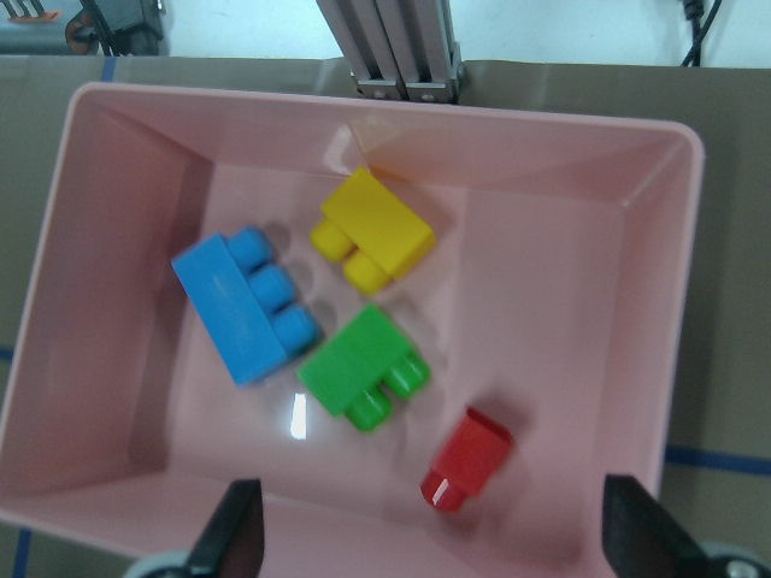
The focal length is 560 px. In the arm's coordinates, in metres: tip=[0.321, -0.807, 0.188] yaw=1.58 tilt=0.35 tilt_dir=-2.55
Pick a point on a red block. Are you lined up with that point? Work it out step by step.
Red block: pixel (477, 448)
Spot straight below the gripper: (469, 438)
Gap right in the image ≈ 0.005 m
Gap up in the image ≈ -0.006 m
Image right, in the arm's axes = (cos(yaw), sin(yaw)) = (cos(1.58), sin(1.58)) = (-0.009, 1.000)
Image up, in the arm's axes = (-sin(yaw), cos(yaw)) = (-1.000, -0.009)
Move = gap right × image right + gap up × image up = 0.005 × (-0.009, 1.000) + (-0.006) × (-1.000, -0.009) = (0.006, 0.005) m
New position = tip + move = (0.321, -0.807) + (0.006, 0.005) = (0.327, -0.802) m
Distance to move = √(0.006² + 0.005²) = 0.008 m
Lined up (within 0.02 m)? 0.008 < 0.02, so yes
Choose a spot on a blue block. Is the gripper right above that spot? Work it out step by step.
Blue block: pixel (242, 295)
Spot straight below the gripper: (469, 438)
Gap right in the image ≈ -0.131 m
Gap up in the image ≈ 0.087 m
Image right, in the arm's axes = (cos(yaw), sin(yaw)) = (cos(1.58), sin(1.58)) = (-0.009, 1.000)
Image up, in the arm's axes = (-sin(yaw), cos(yaw)) = (-1.000, -0.009)
Move = gap right × image right + gap up × image up = -0.131 × (-0.009, 1.000) + 0.087 × (-1.000, -0.009) = (-0.086, -0.132) m
New position = tip + move = (0.321, -0.807) + (-0.086, -0.132) = (0.235, -0.939) m
Distance to move = √((-0.086)² + (-0.132)²) = 0.158 m
Lined up (within 0.02 m)? 0.158 ≥ 0.02, so no
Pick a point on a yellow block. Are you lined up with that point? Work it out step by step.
Yellow block: pixel (368, 223)
Spot straight below the gripper: (469, 438)
Gap right in the image ≈ -0.052 m
Gap up in the image ≈ 0.126 m
Image right, in the arm's axes = (cos(yaw), sin(yaw)) = (cos(1.58), sin(1.58)) = (-0.009, 1.000)
Image up, in the arm's axes = (-sin(yaw), cos(yaw)) = (-1.000, -0.009)
Move = gap right × image right + gap up × image up = -0.052 × (-0.009, 1.000) + 0.126 × (-1.000, -0.009) = (-0.126, -0.053) m
New position = tip + move = (0.321, -0.807) + (-0.126, -0.053) = (0.195, -0.860) m
Distance to move = √((-0.126)² + (-0.053)²) = 0.137 m
Lined up (within 0.02 m)? 0.137 ≥ 0.02, so no
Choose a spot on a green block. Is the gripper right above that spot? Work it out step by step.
Green block: pixel (370, 354)
Spot straight below the gripper: (469, 438)
Gap right in the image ≈ -0.053 m
Gap up in the image ≈ 0.048 m
Image right, in the arm's axes = (cos(yaw), sin(yaw)) = (cos(1.58), sin(1.58)) = (-0.009, 1.000)
Image up, in the arm's axes = (-sin(yaw), cos(yaw)) = (-1.000, -0.009)
Move = gap right × image right + gap up × image up = -0.053 × (-0.009, 1.000) + 0.048 × (-1.000, -0.009) = (-0.048, -0.053) m
New position = tip + move = (0.321, -0.807) + (-0.048, -0.053) = (0.273, -0.860) m
Distance to move = √((-0.048)² + (-0.053)²) = 0.072 m
Lined up (within 0.02 m)? 0.072 ≥ 0.02, so no
